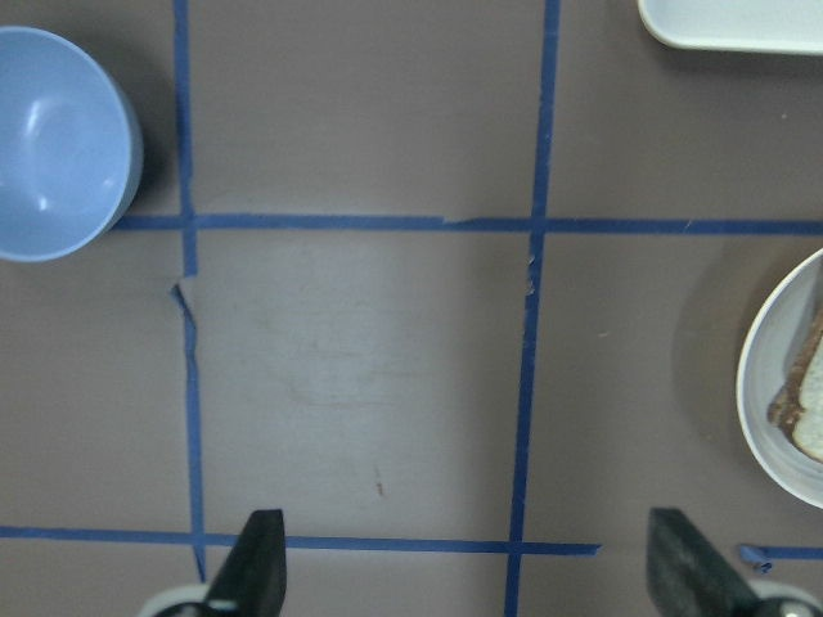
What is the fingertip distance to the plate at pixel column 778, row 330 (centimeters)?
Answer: 32.4 centimeters.
